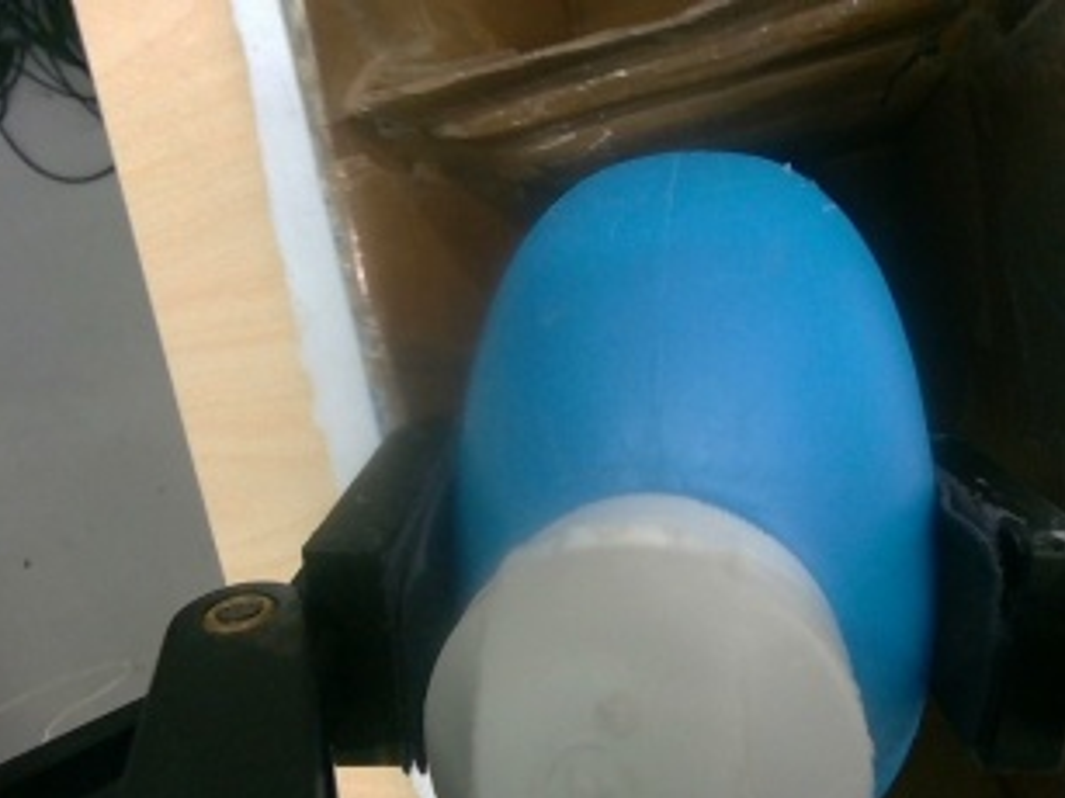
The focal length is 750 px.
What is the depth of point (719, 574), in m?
0.060
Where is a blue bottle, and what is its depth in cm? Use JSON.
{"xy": [671, 428], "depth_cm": 7.4}
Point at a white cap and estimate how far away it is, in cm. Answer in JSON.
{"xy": [640, 706], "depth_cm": 5.6}
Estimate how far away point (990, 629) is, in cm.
7.5
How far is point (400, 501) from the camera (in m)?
0.078
